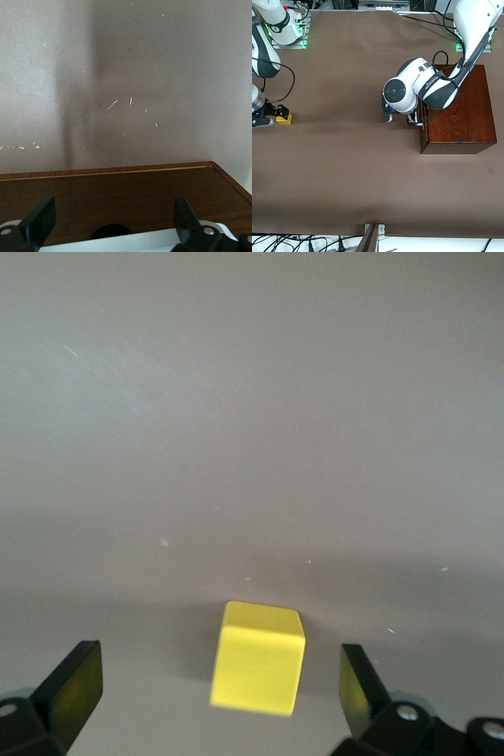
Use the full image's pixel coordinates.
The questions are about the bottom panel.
Q: So how far away from us is the yellow block seen at (259,656) in this picture? Report lengths in inches. Reply in plain English.
A: The yellow block seen at (259,656) sits 9.4 inches from the camera.
Q: how much to nudge the hand left or right for the yellow block seen at (259,656)
Report lengths in inches. Reply in plain English.
A: Measured sideways from the fingers, the position of the yellow block seen at (259,656) is 0.6 inches to the right.
Q: Looking at the wrist feed, should the fingers be moved up or down to point at the yellow block seen at (259,656)? Reply in plain English.
A: In my own camera frame, to point at the yellow block seen at (259,656) I have to go down.
